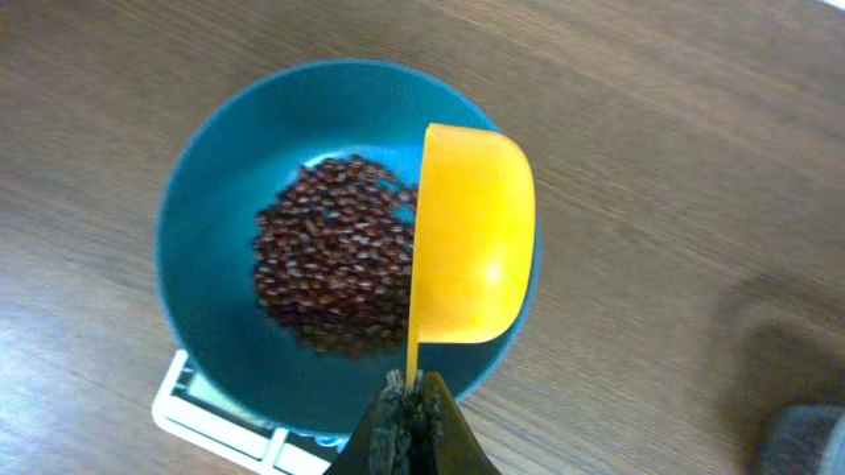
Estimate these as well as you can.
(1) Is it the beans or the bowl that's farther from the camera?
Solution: beans
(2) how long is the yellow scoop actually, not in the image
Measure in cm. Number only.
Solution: 5.3
